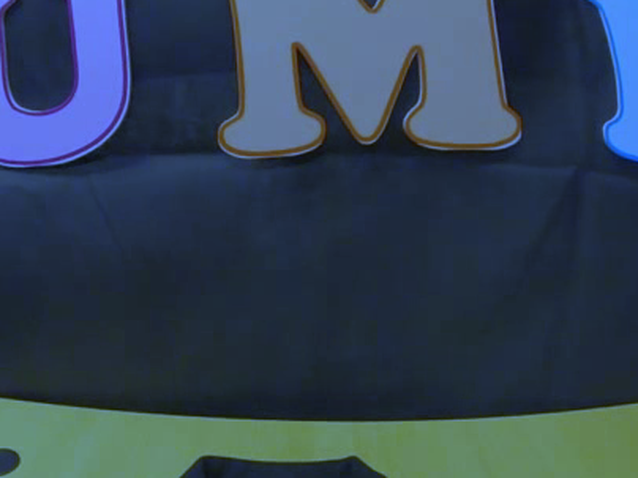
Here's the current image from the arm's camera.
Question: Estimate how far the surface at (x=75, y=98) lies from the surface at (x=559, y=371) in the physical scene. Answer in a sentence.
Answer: As the crow flies, the surface at (x=559, y=371) to the surface at (x=75, y=98) is 714 millimetres.

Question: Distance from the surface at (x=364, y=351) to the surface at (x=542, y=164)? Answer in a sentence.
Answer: As the crow flies, the surface at (x=542, y=164) to the surface at (x=364, y=351) is 337 millimetres.

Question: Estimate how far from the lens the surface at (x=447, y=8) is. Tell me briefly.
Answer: The scene depth at the surface at (x=447, y=8) is 540 millimetres.

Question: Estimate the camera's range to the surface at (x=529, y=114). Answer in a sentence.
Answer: The estimated depth of the surface at (x=529, y=114) from the camera is 573 millimetres.

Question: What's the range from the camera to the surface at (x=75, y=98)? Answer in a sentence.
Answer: The image puts the surface at (x=75, y=98) at a depth of 550 millimetres.

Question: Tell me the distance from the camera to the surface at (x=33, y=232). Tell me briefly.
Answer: The scene depth at the surface at (x=33, y=232) is 573 millimetres.

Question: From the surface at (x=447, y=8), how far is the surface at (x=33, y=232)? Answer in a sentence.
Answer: From the surface at (x=447, y=8) to the surface at (x=33, y=232) it is 584 millimetres.

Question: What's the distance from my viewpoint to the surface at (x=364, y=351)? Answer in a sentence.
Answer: From the viewpoint of this photo, the surface at (x=364, y=351) is 617 millimetres away.

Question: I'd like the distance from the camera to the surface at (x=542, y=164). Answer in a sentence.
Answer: The range from the camera to the surface at (x=542, y=164) is 585 millimetres.

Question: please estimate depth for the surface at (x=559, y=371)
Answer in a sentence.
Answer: The estimated depth of the surface at (x=559, y=371) from the camera is 626 millimetres.

